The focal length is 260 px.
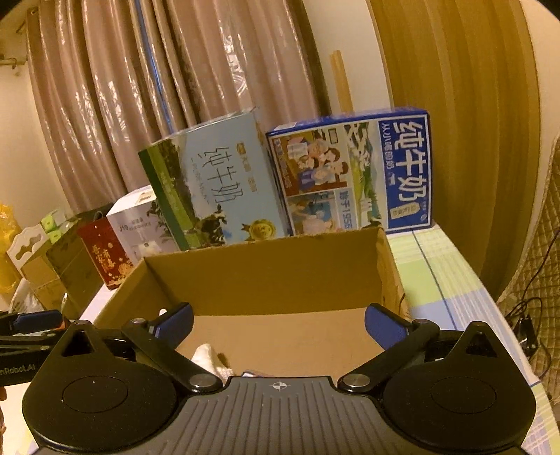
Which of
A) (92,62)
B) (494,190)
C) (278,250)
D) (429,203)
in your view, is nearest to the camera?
(278,250)

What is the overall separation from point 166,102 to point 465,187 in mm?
1321

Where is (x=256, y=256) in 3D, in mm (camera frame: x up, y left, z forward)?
(-17, 28, 319)

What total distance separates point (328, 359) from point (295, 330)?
2.60 inches

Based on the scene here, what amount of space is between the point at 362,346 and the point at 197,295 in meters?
0.25

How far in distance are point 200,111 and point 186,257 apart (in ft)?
3.69

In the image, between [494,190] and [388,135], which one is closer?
[388,135]

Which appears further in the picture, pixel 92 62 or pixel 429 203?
pixel 92 62

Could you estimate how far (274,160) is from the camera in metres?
0.43

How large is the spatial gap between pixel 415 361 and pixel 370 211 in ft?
1.38

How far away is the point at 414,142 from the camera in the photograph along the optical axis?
37.4 centimetres

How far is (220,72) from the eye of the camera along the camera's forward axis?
107.9cm

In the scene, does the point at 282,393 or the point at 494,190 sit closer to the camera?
the point at 282,393

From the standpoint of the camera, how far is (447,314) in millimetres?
290

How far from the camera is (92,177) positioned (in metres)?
1.38

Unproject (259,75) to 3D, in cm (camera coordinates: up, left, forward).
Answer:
(81.8, 9.5, 109.5)

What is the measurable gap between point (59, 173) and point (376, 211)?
77.83 inches

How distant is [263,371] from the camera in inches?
11.84

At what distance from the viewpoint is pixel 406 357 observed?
0.212 feet

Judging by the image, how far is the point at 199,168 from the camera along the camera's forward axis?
1.292 feet

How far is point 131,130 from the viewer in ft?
3.98

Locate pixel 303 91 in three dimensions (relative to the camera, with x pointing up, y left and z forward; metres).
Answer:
(0.736, -0.122, 1.123)

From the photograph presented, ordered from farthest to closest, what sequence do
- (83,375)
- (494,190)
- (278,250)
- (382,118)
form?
1. (494,190)
2. (382,118)
3. (278,250)
4. (83,375)
